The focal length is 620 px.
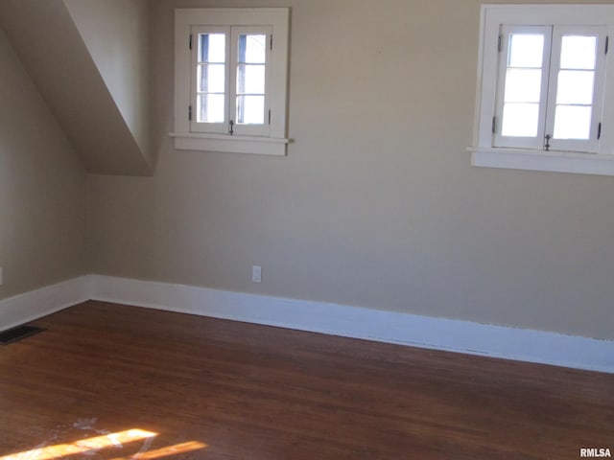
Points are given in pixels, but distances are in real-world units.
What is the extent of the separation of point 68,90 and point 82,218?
1084 millimetres

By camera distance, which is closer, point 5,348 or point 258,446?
point 258,446

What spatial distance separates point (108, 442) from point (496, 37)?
3.01 metres

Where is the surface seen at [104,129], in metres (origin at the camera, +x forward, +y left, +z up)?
(4.29, 1.39, 0.69)

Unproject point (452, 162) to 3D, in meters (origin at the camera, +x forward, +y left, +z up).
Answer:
(3.88, -0.90, 0.42)

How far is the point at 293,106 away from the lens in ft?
13.6

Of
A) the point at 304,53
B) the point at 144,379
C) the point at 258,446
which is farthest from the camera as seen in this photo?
the point at 304,53

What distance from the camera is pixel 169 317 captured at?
14.6 feet

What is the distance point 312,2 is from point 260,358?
2276 millimetres

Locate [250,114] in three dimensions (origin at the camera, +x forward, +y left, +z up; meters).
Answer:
(4.25, 0.38, 0.79)

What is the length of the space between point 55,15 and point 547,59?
111 inches

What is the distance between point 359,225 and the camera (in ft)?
13.5

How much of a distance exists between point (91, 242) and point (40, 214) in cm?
56

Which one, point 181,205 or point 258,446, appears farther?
point 181,205

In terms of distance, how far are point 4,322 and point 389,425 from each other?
262 centimetres

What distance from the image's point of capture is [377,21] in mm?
3908

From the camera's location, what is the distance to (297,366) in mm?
3637

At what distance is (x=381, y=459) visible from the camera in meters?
2.66

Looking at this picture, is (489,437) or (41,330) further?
(41,330)

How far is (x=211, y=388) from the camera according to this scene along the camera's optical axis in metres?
3.30

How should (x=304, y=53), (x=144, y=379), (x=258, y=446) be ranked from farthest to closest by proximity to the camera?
(x=304, y=53), (x=144, y=379), (x=258, y=446)

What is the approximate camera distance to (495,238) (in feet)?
12.6

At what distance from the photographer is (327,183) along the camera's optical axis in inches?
163
